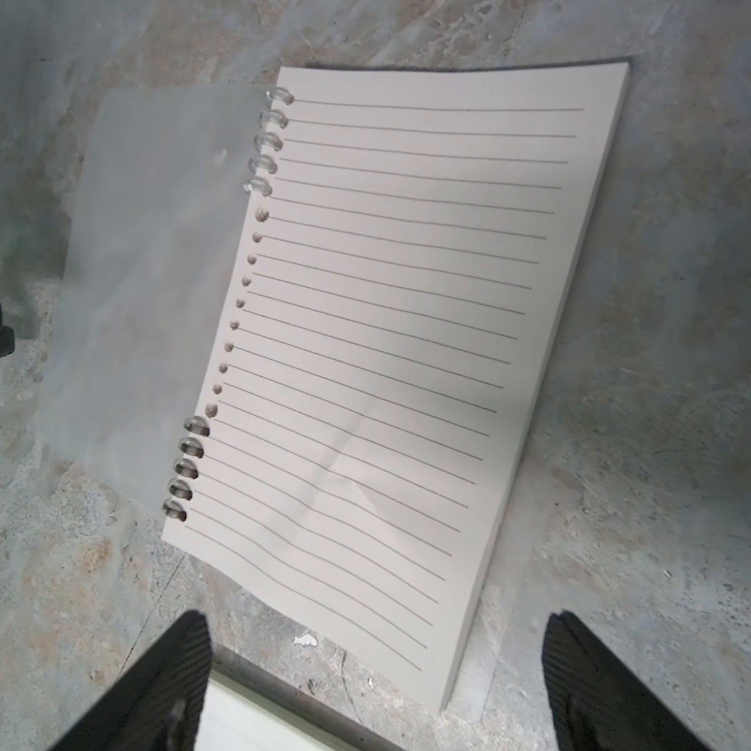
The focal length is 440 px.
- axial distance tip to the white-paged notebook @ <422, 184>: 13.3 centimetres
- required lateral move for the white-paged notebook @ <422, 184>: right
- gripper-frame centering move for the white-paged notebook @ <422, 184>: right by 2.0 centimetres; up by 7.7 centimetres
